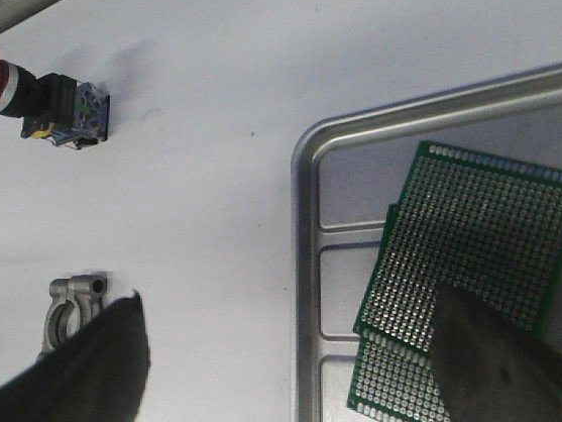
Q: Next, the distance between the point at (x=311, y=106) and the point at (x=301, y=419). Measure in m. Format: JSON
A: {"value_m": 0.139}
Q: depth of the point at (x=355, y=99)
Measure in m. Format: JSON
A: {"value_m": 0.226}
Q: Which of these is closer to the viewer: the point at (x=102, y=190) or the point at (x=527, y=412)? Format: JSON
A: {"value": "point at (x=527, y=412)"}
